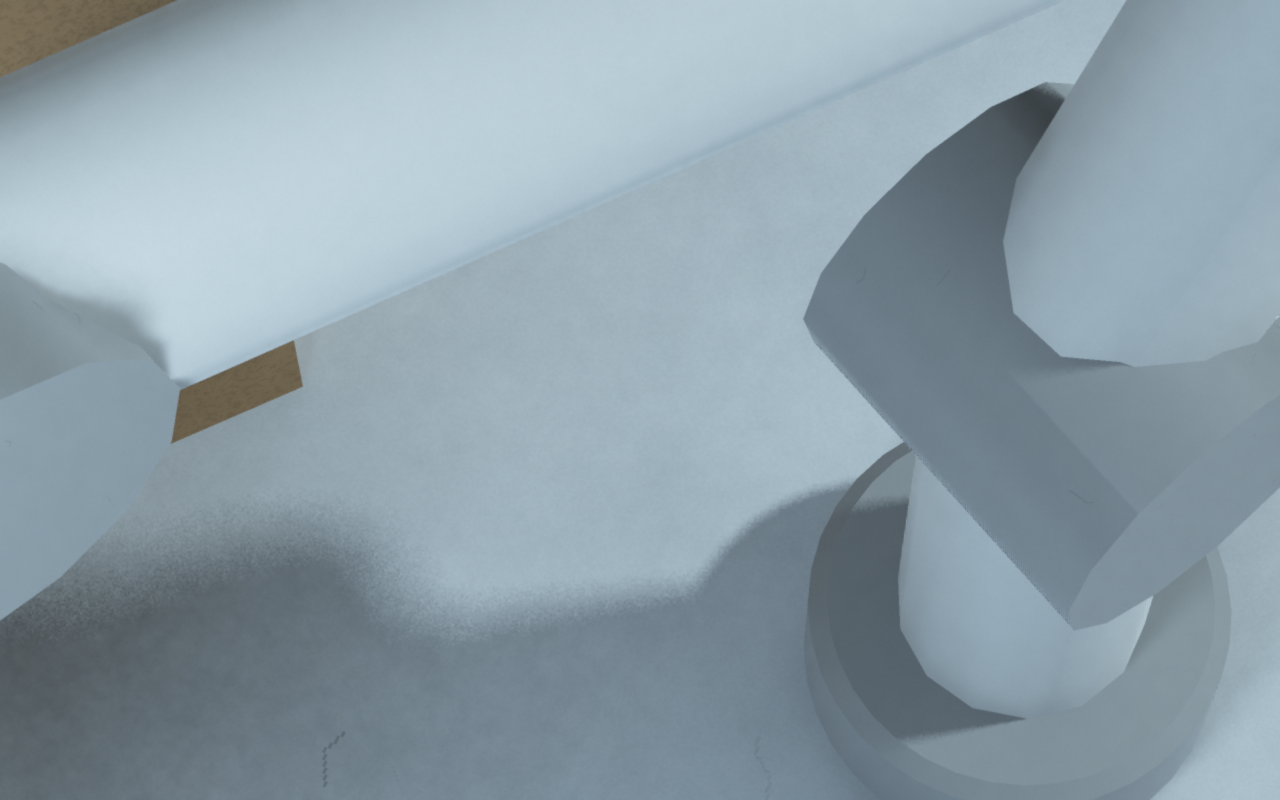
> What is the depth value of pixel (1182, 767), in cm? Reply in plain English.
That's 91.8 cm.
> What is the depth value of pixel (362, 429), in cm? Reply in plain English.
That's 95.1 cm.
> What is the depth value of pixel (1172, 407), in cm? Reply in plain English.
That's 73.6 cm.
> What is the depth value of pixel (1033, 717), in cm? Reply in plain English.
That's 88.6 cm.
